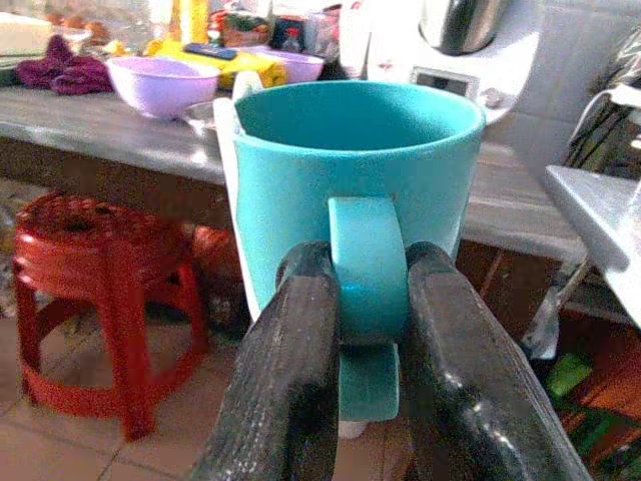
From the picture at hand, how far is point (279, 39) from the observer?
964 mm

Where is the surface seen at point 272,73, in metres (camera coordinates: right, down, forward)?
(-0.089, -0.300, 0.756)

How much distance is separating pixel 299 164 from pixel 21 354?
1.078 meters

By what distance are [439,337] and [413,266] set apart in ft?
0.070

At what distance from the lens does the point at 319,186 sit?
9.2cm

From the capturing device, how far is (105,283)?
748 mm

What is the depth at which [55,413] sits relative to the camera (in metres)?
0.938

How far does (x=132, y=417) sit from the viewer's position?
883mm

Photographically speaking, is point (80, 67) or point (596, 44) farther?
point (596, 44)

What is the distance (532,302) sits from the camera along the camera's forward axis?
449mm

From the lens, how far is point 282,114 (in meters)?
0.153

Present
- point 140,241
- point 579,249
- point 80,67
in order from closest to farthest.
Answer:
1. point 579,249
2. point 80,67
3. point 140,241

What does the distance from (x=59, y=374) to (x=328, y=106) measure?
1.145 meters

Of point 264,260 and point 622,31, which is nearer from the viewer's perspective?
point 264,260

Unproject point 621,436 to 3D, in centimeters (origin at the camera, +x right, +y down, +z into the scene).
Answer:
(64.2, 43.0, 86.8)

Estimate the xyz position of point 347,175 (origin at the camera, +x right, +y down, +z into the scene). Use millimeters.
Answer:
(6, -13, 89)

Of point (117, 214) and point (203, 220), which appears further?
point (117, 214)

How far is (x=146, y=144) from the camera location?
0.477 m

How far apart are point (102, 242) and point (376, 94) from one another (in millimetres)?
719

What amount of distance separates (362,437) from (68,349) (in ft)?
2.631

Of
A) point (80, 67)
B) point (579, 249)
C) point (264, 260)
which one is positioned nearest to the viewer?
point (264, 260)

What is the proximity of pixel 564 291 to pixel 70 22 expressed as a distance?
1.239 metres

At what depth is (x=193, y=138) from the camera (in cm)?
51.4
